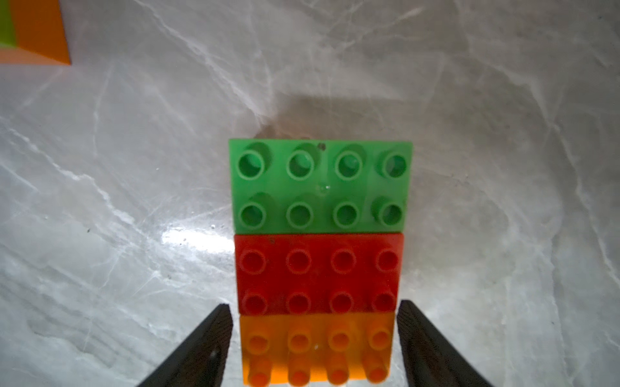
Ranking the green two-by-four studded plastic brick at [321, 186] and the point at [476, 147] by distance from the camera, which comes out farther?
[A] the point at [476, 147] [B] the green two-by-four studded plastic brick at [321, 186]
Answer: A
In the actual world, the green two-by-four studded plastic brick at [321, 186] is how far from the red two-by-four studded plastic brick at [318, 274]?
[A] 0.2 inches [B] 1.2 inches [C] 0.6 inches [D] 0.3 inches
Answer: B
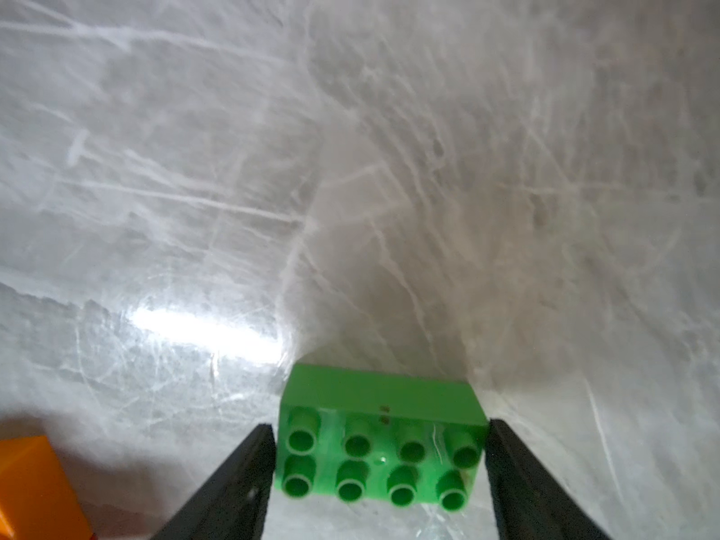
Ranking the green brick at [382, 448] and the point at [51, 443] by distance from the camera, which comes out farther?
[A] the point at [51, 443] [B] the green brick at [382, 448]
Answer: A
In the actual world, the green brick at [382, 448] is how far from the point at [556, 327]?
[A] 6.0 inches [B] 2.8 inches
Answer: B
